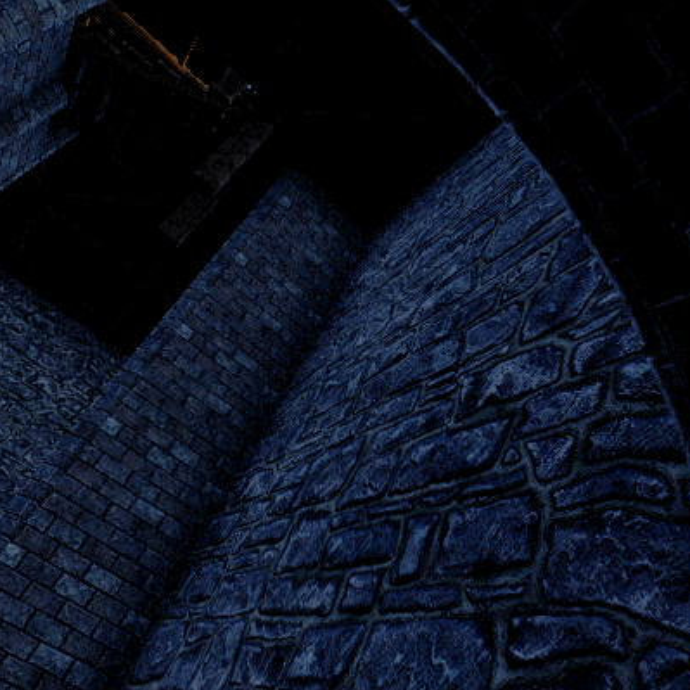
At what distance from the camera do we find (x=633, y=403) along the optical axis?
7.93 feet

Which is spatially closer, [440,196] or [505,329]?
[505,329]

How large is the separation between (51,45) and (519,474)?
7.23 m

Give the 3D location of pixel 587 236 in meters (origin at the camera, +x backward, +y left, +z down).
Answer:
(-1.72, -0.77, -0.35)

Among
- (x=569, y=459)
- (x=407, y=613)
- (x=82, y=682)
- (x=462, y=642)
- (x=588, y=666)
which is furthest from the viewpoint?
(x=82, y=682)

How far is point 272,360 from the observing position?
7.72 metres

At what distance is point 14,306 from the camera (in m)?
15.8

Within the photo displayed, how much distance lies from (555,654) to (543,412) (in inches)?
47.3

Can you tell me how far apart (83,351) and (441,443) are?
15359 mm

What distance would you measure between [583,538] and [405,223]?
648cm

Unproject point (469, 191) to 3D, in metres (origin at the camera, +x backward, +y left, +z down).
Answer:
(-6.57, -1.51, -1.86)

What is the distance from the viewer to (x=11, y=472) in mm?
14415

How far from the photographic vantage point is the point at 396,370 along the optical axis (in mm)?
4811

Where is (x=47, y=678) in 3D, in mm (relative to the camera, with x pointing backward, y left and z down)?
(-5184, 2694, 3027)

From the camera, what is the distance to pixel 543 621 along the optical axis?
2117 mm

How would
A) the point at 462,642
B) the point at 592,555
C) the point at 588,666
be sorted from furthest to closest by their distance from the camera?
the point at 462,642 > the point at 592,555 > the point at 588,666

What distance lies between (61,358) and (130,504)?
11.6 meters

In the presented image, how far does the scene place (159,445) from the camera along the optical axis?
647 cm

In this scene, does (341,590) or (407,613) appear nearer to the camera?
(407,613)

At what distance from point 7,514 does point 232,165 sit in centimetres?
504

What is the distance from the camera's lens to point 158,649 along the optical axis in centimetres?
512

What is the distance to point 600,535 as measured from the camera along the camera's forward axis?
2.15 m

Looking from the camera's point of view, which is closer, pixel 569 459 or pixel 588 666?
pixel 588 666
